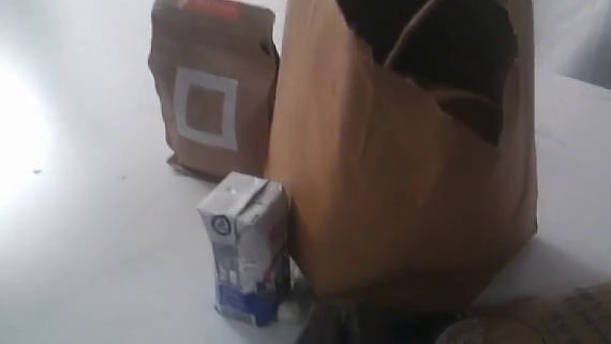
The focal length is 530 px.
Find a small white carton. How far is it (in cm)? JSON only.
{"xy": [243, 213], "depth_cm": 33.3}
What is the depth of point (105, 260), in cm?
44.5
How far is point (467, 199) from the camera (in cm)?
29.2
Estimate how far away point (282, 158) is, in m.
0.375
